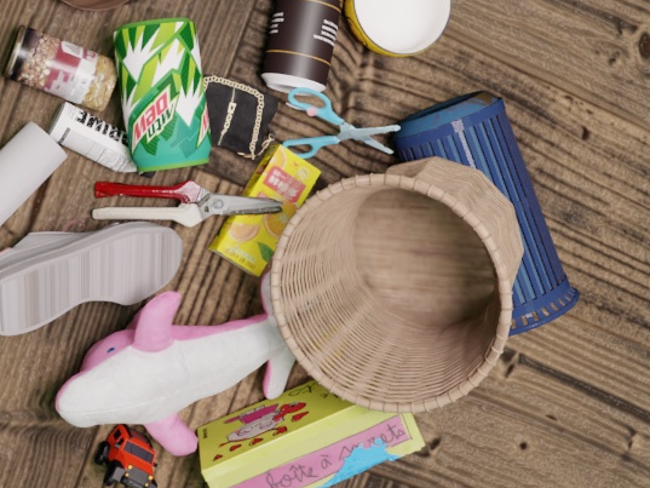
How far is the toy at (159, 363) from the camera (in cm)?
113.4
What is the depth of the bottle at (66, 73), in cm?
111.8
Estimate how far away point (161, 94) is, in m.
1.06
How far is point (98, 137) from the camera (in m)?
1.12
